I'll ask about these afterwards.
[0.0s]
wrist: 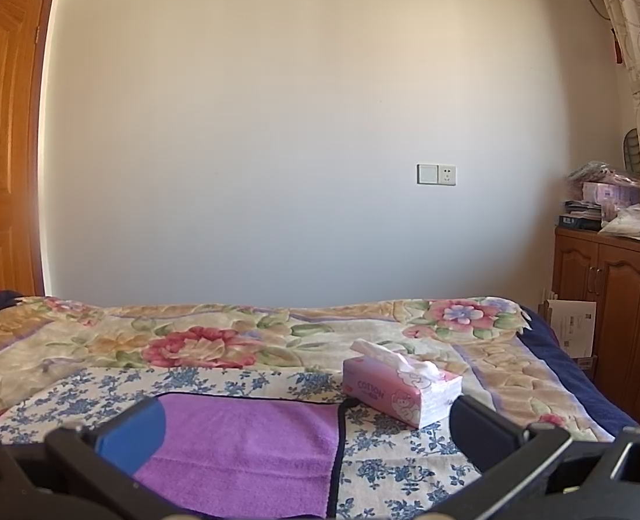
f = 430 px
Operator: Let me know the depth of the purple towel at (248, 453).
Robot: Approximately 0.46 m.
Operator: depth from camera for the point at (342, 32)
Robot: Approximately 1.77 m.
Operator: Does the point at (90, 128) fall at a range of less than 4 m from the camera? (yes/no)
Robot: Yes.
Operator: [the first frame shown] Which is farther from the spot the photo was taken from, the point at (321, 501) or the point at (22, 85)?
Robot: The point at (22, 85).
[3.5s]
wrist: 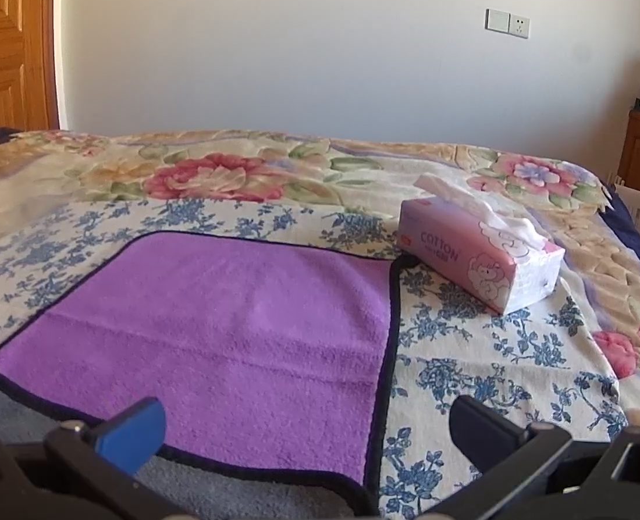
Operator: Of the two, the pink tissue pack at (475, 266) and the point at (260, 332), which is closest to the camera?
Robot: The point at (260, 332).
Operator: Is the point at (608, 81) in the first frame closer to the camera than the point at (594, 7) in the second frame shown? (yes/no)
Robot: No.
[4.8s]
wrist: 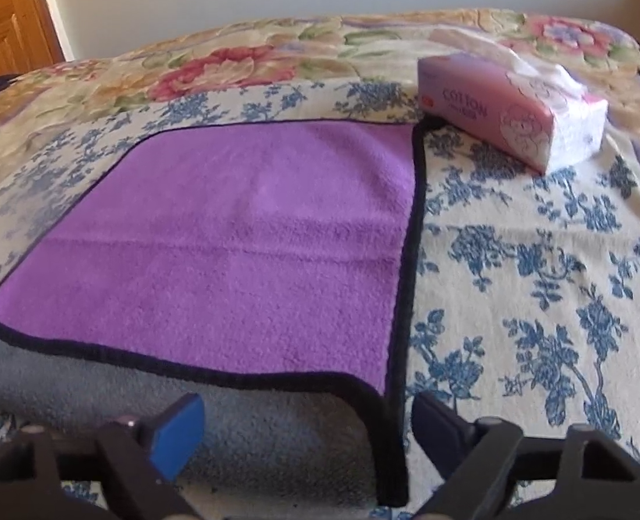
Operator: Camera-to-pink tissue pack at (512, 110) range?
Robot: Approximately 0.30 m.
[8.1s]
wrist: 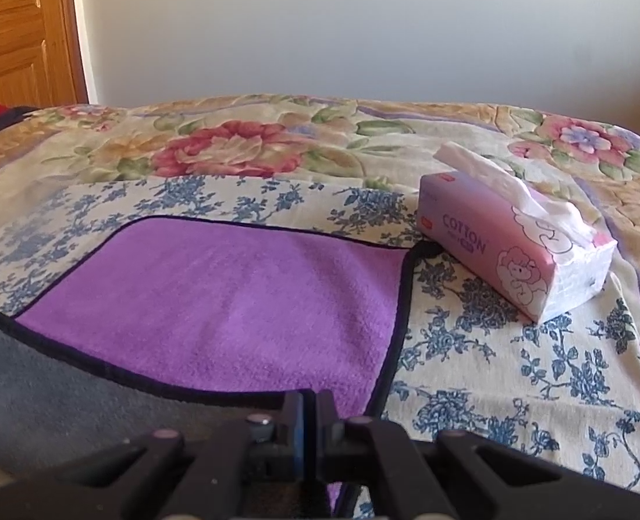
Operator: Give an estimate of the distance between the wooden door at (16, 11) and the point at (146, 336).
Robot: Approximately 1.85 m.
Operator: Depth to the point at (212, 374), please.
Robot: Approximately 0.25 m.
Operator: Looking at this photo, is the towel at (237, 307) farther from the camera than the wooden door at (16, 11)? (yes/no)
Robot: No.
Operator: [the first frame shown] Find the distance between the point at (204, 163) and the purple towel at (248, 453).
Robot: Approximately 1.64 m.
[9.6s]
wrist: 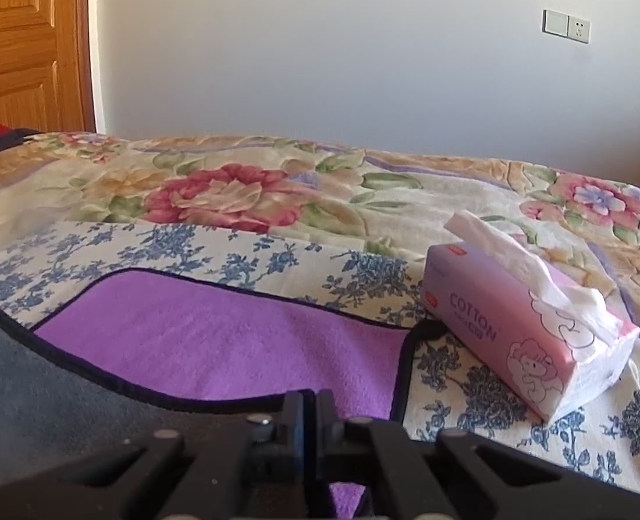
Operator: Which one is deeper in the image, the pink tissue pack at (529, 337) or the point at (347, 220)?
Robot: The point at (347, 220).
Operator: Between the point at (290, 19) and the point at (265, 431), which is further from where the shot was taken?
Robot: The point at (290, 19).
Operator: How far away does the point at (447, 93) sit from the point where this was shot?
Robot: Approximately 1.43 m.
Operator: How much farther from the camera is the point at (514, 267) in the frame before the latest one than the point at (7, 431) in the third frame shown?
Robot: 0.12 m.
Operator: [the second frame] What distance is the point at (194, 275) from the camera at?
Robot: Approximately 0.40 m.
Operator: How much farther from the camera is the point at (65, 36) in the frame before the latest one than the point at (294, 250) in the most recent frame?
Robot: 1.11 m.
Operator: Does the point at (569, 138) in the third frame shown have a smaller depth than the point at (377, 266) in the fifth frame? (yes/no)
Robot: Yes.
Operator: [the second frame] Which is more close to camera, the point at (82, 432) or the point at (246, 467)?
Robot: The point at (82, 432).
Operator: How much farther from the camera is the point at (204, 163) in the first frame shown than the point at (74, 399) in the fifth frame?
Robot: 1.72 m.
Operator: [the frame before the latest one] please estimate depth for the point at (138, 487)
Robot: Approximately 0.06 m.
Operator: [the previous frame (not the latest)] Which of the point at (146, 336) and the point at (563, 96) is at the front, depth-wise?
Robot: The point at (146, 336).
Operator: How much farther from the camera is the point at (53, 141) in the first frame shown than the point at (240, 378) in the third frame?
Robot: 1.73 m.
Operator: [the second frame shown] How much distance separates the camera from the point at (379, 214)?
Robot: Approximately 0.59 m.
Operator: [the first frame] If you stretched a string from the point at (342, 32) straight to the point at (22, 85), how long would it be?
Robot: Approximately 1.62 m.
